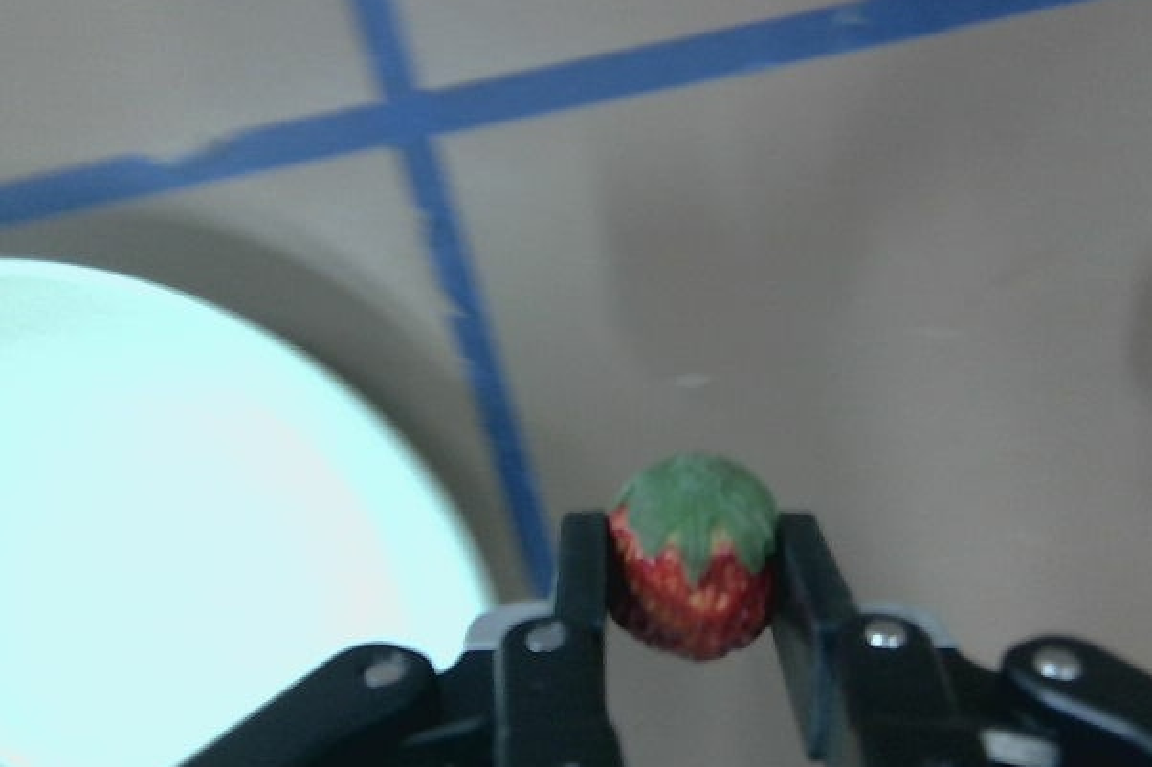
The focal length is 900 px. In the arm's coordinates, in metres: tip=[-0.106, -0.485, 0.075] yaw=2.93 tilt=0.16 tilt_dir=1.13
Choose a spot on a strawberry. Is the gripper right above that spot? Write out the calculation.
Strawberry: pixel (691, 521)
Where the gripper would land: (691, 571)
Error right in the image ~ 0.001 m
Error up in the image ~ 0.016 m
Image right, in the arm's axes = (cos(yaw), sin(yaw)) = (cos(2.93), sin(2.93)) = (-0.978, 0.210)
Image up, in the arm's axes = (-sin(yaw), cos(yaw)) = (-0.210, -0.978)
Move = error right * image right + error up * image up = 0.001 * (-0.978, 0.210) + 0.016 * (-0.210, -0.978) = (-0.004, -0.015) m
Goal = tip + move = (-0.106, -0.485) + (-0.004, -0.015) = (-0.110, -0.500) m
Distance to move = sqrt((-0.004)**2 + (-0.015)**2) = 0.016 m
Lined up (within 0.02 m)? 0.016 < 0.02, so yes
